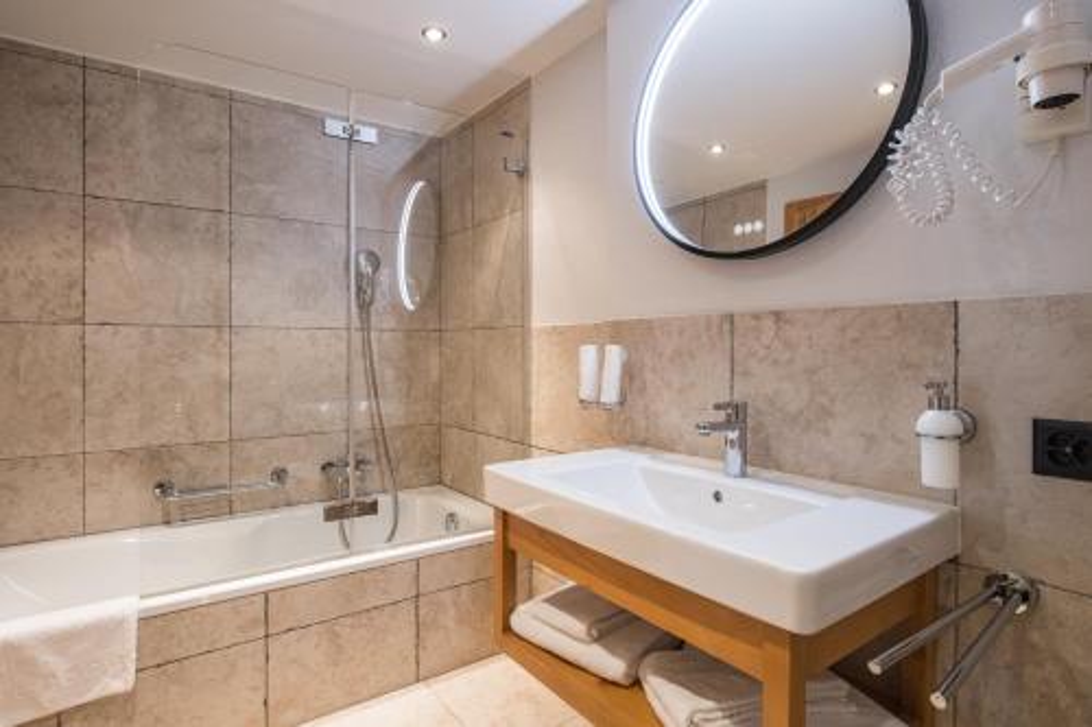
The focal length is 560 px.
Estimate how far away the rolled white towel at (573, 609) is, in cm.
130.2
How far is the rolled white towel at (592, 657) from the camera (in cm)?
121.2
